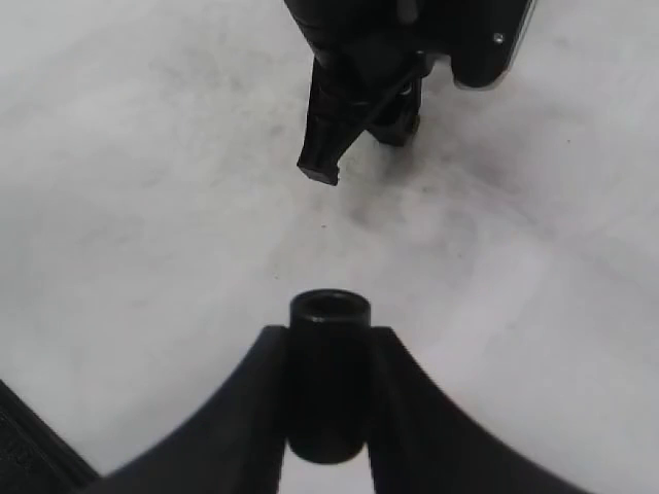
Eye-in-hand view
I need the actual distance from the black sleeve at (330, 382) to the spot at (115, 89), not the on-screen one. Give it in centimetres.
38.9 centimetres

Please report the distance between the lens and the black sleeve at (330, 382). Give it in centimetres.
10.4 centimetres

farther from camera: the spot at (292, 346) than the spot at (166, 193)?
nope

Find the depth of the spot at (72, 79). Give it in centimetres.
42.7 centimetres

